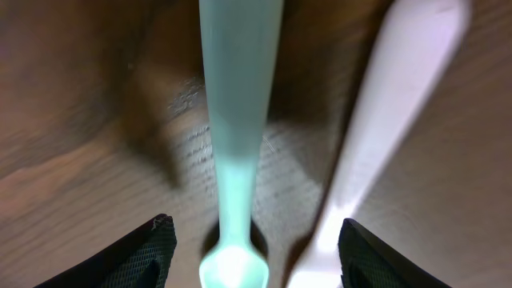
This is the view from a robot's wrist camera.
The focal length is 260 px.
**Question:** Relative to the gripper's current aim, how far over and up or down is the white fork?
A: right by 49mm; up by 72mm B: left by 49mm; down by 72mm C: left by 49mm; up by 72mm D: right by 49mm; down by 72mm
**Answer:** A

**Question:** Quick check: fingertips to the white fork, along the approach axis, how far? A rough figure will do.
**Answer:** 9mm

